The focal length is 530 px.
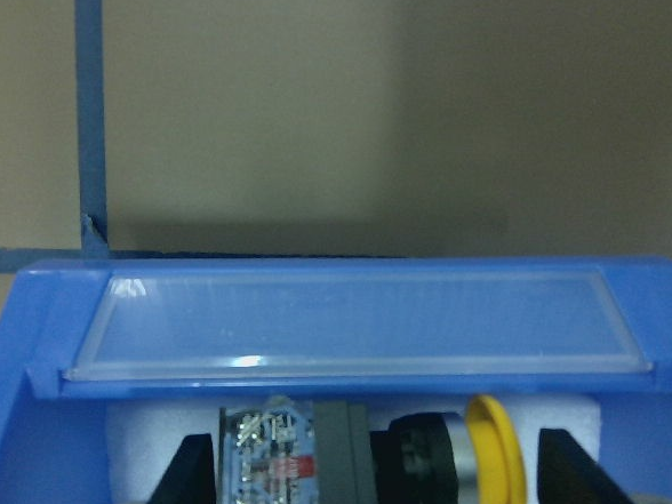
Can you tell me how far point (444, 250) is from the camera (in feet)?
0.687

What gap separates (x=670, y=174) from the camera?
0.203m

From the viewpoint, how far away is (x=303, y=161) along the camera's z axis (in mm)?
199

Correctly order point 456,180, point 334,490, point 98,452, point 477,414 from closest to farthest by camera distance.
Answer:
1. point 334,490
2. point 477,414
3. point 98,452
4. point 456,180

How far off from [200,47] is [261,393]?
0.405ft

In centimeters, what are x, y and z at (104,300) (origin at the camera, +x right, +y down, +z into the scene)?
(-6.7, 1.4, 15.2)

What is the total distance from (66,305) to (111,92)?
0.087 m

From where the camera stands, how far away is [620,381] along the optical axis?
14.7 centimetres

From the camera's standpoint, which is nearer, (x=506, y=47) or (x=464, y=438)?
(x=464, y=438)

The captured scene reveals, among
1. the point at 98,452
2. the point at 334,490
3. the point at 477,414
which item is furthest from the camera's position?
the point at 98,452

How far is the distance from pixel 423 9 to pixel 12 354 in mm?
171

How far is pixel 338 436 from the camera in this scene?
0.143 m

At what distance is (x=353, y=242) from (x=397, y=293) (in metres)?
0.054

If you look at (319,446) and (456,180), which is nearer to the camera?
(319,446)

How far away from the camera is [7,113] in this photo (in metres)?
0.192

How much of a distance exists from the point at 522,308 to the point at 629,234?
8.2cm

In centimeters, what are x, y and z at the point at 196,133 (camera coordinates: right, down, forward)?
(-5.2, -4.4, 19.7)

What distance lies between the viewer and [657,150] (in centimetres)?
20.2

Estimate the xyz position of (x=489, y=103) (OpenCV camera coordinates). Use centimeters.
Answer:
(5.8, -5.6, 20.0)

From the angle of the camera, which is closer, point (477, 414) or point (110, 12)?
point (477, 414)

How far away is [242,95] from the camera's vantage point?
0.193 metres

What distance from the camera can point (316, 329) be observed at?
150mm

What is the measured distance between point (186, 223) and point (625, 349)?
155 millimetres
